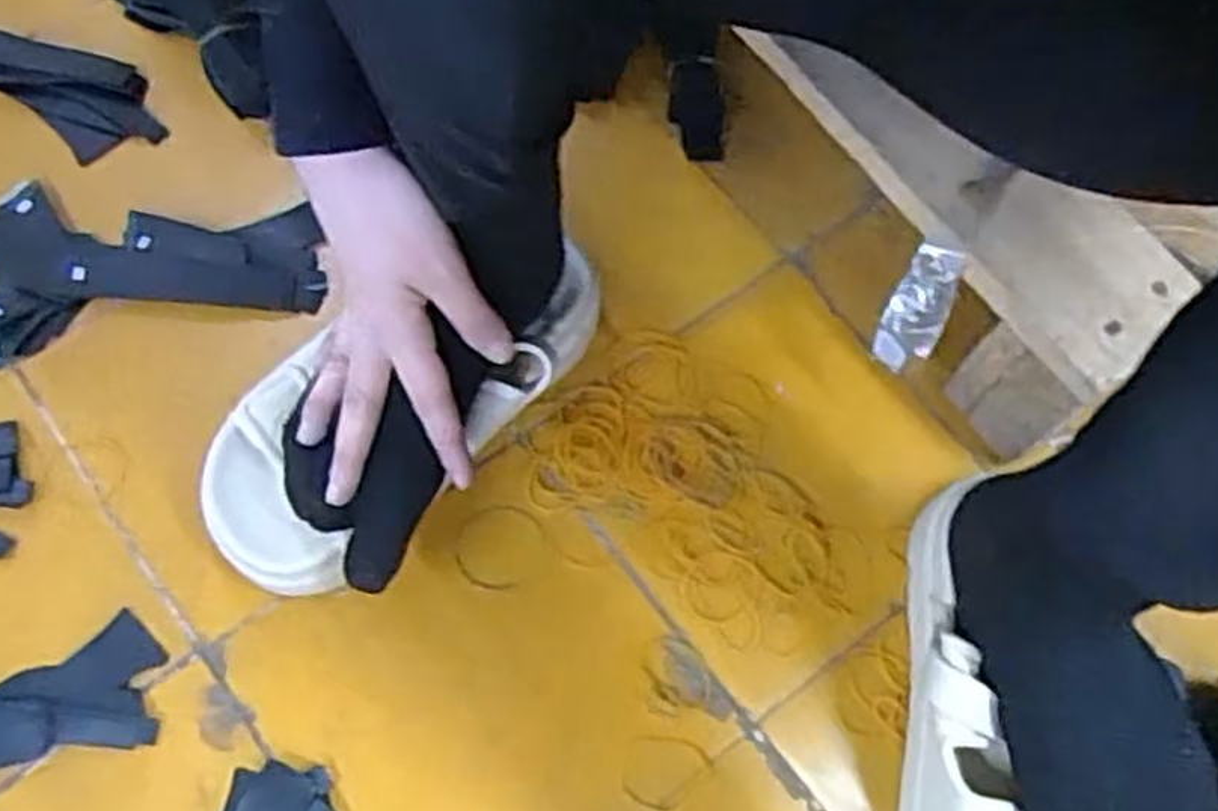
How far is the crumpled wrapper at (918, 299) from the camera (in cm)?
57.1
